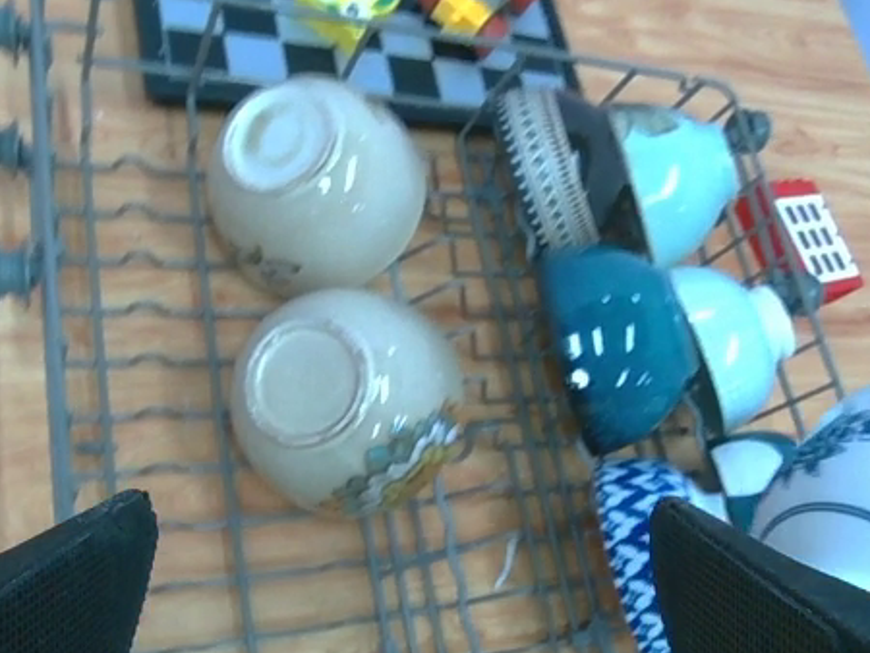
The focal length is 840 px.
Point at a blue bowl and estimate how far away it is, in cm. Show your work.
Pixel: (623, 340)
Edge pixels: (591, 247), (651, 429)
Span in pixels = √((651 − 591)² + (429 − 247)²) = 192 px
True span ≈ 10.2 cm
Distance from the camera = focal length × true span / span in pixels = 840 × 10.2 / 192 = 44.6 cm
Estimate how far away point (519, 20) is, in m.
0.61
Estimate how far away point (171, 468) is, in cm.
41.6
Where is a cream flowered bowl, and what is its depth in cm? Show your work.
Pixel: (343, 400)
Edge pixels: (230, 398), (455, 408)
Span in pixels = √((455 − 230)² + (408 − 398)²) = 225 px
True span ≈ 10.2 cm
Distance from the camera = focal length × true span / span in pixels = 840 × 10.2 / 225 = 38.1 cm
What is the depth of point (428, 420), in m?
0.38
